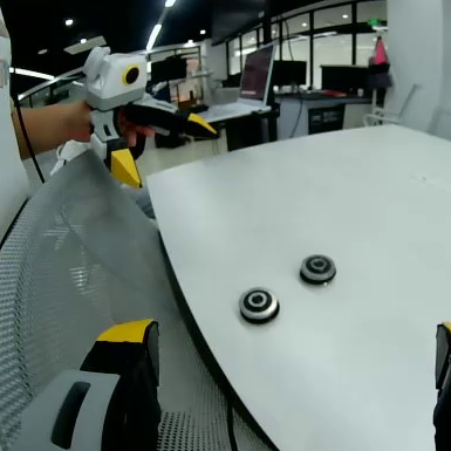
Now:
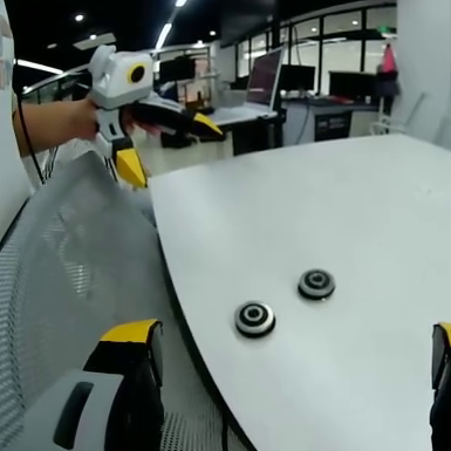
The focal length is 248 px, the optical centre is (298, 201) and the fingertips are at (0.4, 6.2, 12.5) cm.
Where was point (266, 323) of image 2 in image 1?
[270, 309]
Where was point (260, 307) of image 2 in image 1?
[264, 293]
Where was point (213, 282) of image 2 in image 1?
[216, 272]
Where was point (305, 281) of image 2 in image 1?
[306, 266]
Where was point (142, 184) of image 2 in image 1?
[137, 184]
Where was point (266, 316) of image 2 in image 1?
[270, 302]
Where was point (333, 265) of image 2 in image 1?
[333, 251]
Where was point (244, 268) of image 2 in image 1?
[245, 257]
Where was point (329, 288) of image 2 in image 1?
[330, 273]
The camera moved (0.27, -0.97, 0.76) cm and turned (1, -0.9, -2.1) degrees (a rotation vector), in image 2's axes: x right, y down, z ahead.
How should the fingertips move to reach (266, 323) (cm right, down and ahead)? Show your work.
Match in image 1: (270, 309)
Lens distortion: too large to triangulate
Depth ≈ 23.0 cm
Right of the camera ≈ -3.2 cm
Down from the camera ≈ 12.4 cm
Offset = (right, down, depth) - fingertips = (-3.2, 12.4, 23.0) - (0.4, 6.2, 12.5) = (-3.6, 6.2, 10.5) cm
If I closed now, would that point be between the fingertips? no
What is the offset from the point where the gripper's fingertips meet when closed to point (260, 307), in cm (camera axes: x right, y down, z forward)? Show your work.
Match in image 1: (264, 293)
Lens distortion: too large to triangulate
Depth ≈ 24.7 cm
Right of the camera ≈ -4.1 cm
Down from the camera ≈ 11.4 cm
Offset = (right, down, depth) - fingertips = (-4.1, 11.4, 24.7) - (0.4, 6.2, 12.5) = (-4.5, 5.2, 12.2) cm
If I closed now, would that point be between the fingertips? no
